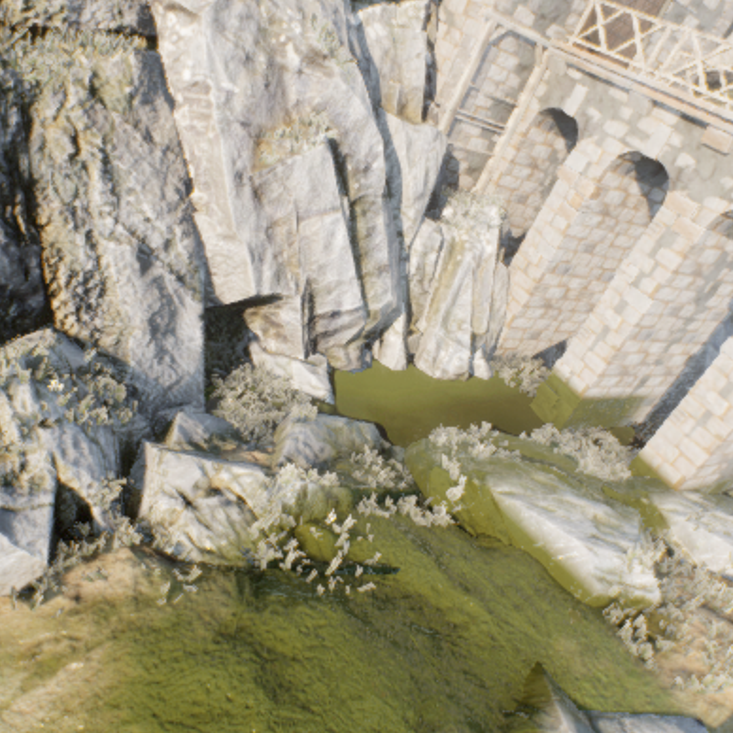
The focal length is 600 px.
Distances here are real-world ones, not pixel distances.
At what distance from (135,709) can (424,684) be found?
3275 mm

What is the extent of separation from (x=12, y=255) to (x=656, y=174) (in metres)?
14.9

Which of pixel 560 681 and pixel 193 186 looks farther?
pixel 193 186

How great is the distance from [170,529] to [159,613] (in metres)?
1.39

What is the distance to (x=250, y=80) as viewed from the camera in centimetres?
1162

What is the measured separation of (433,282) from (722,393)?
7259 millimetres

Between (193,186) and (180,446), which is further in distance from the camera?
(193,186)

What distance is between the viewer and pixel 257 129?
1192 cm

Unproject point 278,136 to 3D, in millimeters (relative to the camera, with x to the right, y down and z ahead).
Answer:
(-1772, -4661, 11905)

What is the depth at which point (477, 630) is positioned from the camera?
29.0 feet

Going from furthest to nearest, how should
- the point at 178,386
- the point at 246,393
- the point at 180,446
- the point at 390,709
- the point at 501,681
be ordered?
the point at 246,393, the point at 178,386, the point at 180,446, the point at 501,681, the point at 390,709

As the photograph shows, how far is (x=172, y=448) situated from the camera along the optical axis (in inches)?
404

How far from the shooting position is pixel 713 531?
1193cm

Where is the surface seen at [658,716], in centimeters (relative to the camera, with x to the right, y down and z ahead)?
(388, 461, 836)

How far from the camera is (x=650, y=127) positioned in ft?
44.5

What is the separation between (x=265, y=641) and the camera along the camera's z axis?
302 inches

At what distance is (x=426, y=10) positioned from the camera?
15088 millimetres

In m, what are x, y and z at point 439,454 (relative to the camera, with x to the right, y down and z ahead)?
(1.46, 1.71, 12.23)

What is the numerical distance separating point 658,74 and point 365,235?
7540 millimetres

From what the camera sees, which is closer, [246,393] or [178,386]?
[178,386]

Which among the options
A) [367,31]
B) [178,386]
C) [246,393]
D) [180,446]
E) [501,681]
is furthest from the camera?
[367,31]

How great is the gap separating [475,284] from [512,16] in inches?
271

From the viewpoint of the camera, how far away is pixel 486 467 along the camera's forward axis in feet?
37.9
